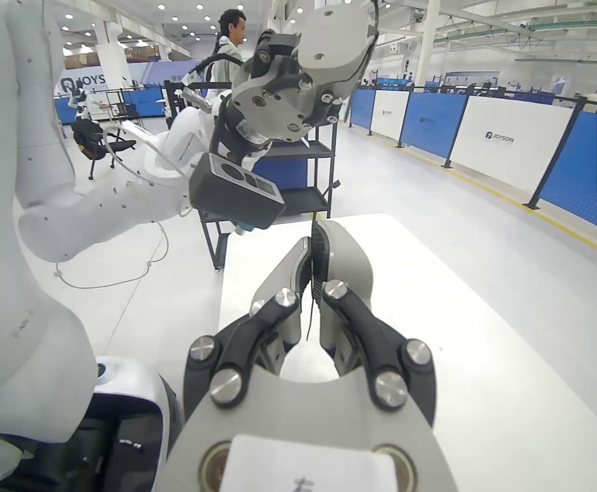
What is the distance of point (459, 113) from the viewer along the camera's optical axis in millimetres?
2944

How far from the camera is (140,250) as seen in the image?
1819mm

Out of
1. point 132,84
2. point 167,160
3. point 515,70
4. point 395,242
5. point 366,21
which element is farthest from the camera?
point 132,84

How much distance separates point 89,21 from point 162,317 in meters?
6.95

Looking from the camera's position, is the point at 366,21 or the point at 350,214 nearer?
the point at 366,21

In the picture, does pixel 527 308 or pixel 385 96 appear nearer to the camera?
pixel 527 308

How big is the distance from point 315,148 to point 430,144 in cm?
293.1

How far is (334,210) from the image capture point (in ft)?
7.40

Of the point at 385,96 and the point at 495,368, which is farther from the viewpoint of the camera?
the point at 385,96

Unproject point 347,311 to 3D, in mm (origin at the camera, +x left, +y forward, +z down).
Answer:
(-15, 80, 26)

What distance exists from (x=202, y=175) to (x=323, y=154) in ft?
4.13

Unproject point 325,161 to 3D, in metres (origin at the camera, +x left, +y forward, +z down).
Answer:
(-0.301, 3.460, -1.190)

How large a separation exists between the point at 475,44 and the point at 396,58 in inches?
61.03

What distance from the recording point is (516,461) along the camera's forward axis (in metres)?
0.27

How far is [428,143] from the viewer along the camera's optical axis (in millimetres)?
3504

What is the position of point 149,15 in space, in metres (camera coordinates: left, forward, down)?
(3.678, 4.498, -5.149)

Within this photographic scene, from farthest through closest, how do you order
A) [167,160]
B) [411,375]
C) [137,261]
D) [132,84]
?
[132,84] > [137,261] > [167,160] > [411,375]

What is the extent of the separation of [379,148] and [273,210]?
4.67 metres

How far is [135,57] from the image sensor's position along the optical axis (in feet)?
15.74

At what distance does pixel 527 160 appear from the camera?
230.9cm

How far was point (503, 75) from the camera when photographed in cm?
402.9

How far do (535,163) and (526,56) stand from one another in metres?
3.31

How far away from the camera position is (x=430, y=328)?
0.45 meters
